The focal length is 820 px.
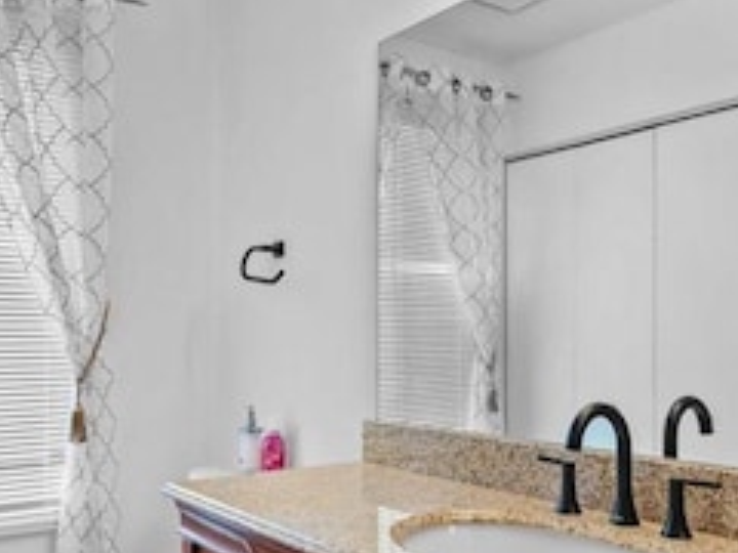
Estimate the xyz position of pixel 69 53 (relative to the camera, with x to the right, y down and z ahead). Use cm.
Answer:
(-99, -72, 271)

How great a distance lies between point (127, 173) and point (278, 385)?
93 cm

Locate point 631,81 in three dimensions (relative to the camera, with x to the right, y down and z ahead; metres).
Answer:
(0.49, -0.36, 1.63)

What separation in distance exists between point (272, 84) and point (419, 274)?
3.25 feet

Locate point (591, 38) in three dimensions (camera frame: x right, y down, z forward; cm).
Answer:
(44, -47, 170)

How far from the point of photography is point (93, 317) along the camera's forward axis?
2.66m

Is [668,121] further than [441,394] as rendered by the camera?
No

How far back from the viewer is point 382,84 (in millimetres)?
2215

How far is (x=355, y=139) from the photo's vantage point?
92.1 inches

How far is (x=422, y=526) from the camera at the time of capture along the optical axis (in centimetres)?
148

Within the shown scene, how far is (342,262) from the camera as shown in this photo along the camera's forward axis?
7.74ft

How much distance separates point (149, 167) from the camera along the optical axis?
2897 mm

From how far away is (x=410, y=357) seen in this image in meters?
2.09

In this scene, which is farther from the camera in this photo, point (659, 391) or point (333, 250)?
point (333, 250)

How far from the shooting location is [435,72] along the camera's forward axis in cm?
208

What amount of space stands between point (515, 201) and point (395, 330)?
50 cm

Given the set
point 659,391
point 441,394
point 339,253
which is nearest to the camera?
point 659,391

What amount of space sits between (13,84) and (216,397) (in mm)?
1220

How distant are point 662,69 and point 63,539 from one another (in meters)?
2.20

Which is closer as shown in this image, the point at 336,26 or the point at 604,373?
the point at 604,373

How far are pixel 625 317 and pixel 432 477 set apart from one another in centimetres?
62

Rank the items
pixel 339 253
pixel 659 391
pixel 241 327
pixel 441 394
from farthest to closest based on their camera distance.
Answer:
pixel 241 327 > pixel 339 253 > pixel 441 394 > pixel 659 391

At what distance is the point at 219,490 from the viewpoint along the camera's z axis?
5.64 ft
